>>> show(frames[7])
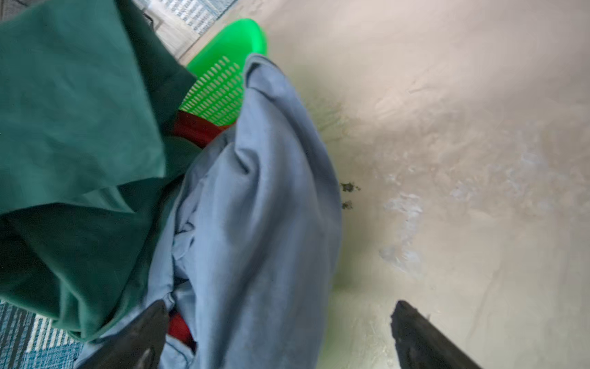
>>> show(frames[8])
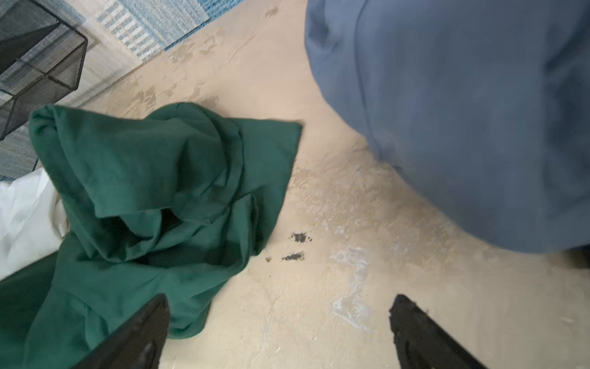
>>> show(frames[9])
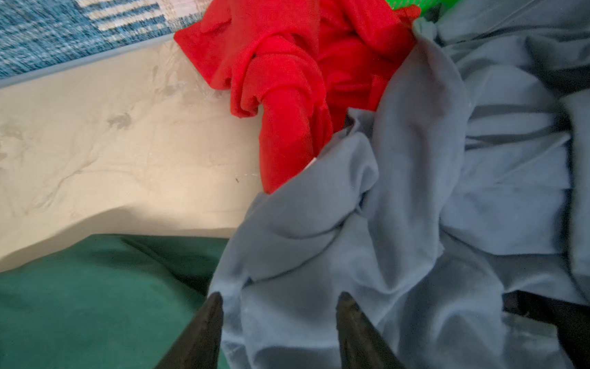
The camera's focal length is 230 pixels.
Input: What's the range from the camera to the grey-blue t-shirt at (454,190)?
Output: Somewhere near 15.8 cm.
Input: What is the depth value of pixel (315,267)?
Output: 11.0 cm from the camera.
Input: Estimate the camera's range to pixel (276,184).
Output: I'd estimate 13.1 cm.
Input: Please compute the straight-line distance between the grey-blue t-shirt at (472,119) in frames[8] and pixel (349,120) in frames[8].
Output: My estimate is 8.2 cm.
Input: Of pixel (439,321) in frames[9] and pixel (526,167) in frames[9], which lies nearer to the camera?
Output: It's pixel (439,321) in frames[9].
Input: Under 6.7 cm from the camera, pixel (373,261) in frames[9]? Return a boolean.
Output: False
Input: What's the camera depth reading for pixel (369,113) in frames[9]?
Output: 19.1 cm from the camera.
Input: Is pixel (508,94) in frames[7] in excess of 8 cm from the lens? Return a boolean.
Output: True
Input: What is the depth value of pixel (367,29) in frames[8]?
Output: 12.0 cm.
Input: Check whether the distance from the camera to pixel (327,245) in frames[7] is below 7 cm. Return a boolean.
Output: False
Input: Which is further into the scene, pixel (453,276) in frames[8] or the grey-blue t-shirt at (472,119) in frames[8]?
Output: Pixel (453,276) in frames[8], I'd say.
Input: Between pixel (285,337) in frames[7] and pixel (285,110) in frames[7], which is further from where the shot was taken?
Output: Probably pixel (285,110) in frames[7].
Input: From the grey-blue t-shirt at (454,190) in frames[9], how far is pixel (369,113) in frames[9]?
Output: Around 7.9 cm.
